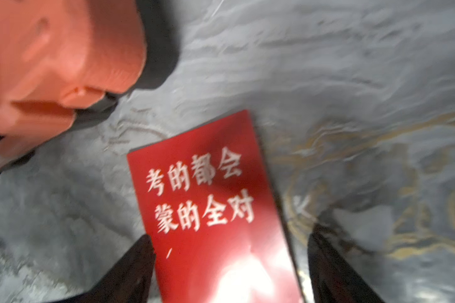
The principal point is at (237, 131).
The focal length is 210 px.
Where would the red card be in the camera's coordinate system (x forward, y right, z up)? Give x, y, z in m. (0.117, -0.003, -0.074)
